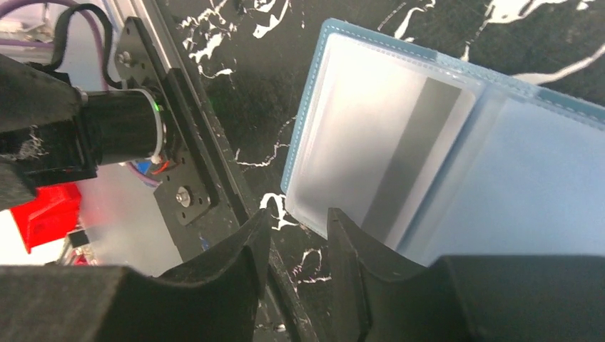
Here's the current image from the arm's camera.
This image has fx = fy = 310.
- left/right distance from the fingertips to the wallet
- 64 mm right
